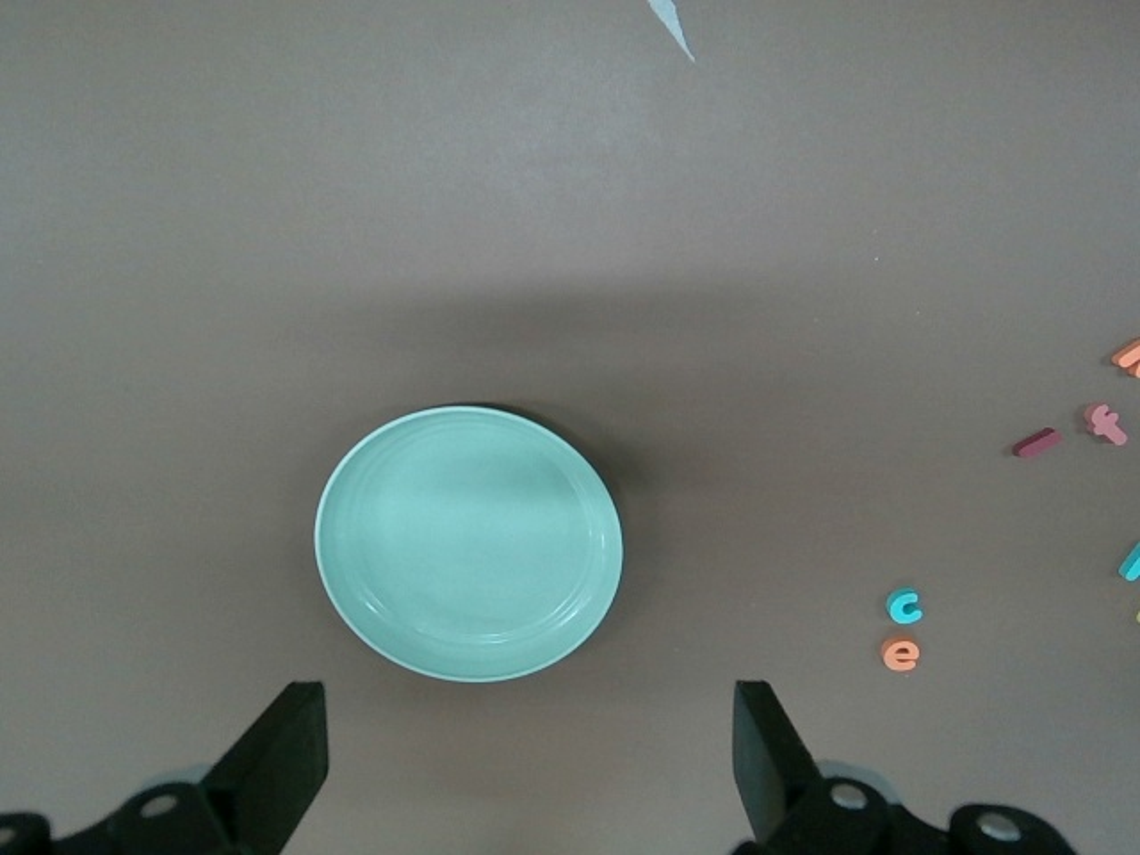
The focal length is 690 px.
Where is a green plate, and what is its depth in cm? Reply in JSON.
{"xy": [469, 533], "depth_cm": 46.5}
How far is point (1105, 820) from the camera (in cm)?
55.5
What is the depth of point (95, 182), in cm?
39.8
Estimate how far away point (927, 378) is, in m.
0.438
